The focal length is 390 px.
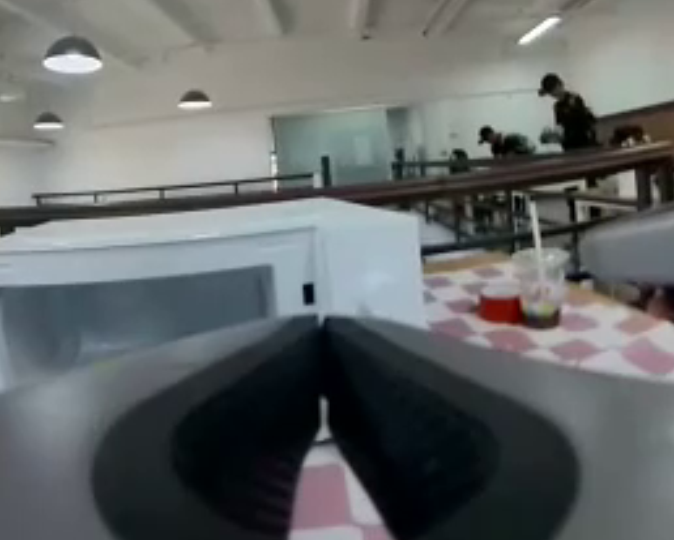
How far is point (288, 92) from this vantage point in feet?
13.316

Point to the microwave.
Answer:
(171,280)

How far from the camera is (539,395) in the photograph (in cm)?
7.3

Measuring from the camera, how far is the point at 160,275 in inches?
13.98

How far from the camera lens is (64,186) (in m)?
4.063

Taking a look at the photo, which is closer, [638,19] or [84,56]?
[84,56]

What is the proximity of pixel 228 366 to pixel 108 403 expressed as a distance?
0.085 ft

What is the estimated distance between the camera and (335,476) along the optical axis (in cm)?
42.3

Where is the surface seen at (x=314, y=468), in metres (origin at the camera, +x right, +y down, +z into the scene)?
(-0.021, 0.214, 0.435)

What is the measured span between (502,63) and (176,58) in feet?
13.117

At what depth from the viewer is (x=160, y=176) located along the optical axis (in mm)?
4118

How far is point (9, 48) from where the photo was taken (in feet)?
10.215

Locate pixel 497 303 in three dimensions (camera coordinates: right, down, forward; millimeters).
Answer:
(285, 70, 715)

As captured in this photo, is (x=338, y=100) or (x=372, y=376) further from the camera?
(x=338, y=100)

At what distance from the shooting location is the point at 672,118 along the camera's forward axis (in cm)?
371.7

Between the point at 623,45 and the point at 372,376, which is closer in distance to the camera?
the point at 372,376

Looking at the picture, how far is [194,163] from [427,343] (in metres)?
4.470

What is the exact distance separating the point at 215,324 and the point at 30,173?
4.946 m
